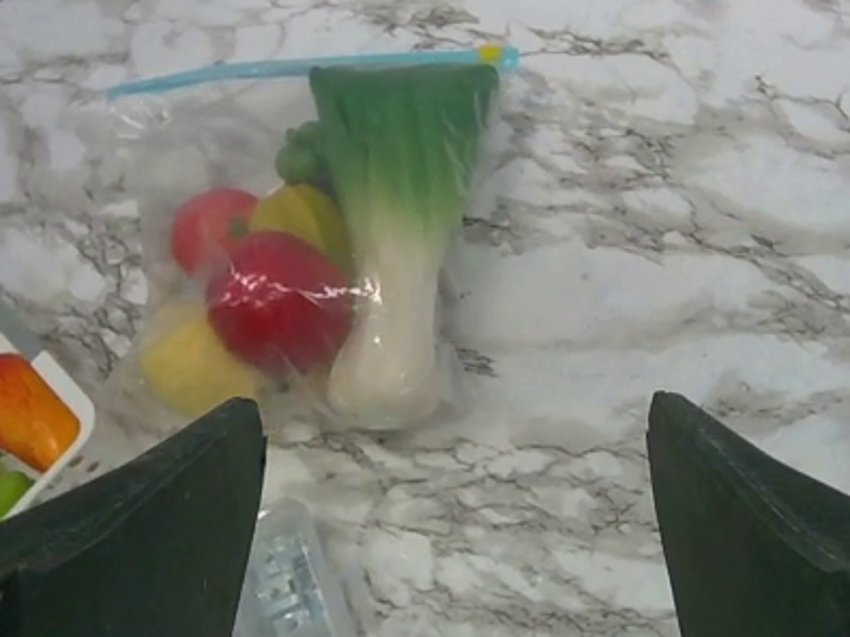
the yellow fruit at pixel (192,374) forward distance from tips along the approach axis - 7.5 inches
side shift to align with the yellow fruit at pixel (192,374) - left: 6.1 inches
